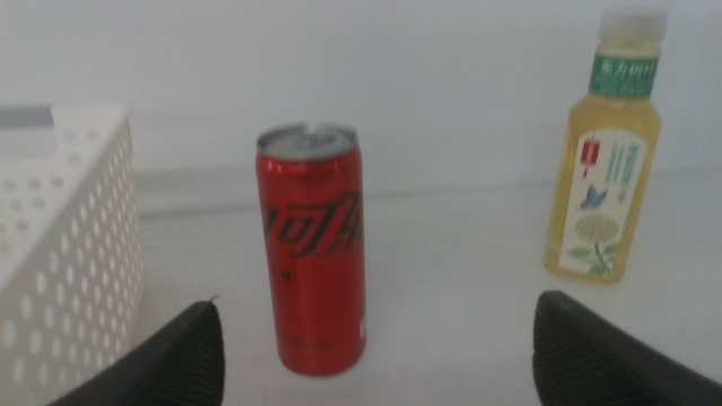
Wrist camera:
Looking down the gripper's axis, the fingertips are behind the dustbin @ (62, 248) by eleven centimetres.
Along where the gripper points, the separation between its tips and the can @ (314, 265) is thirteen centimetres.
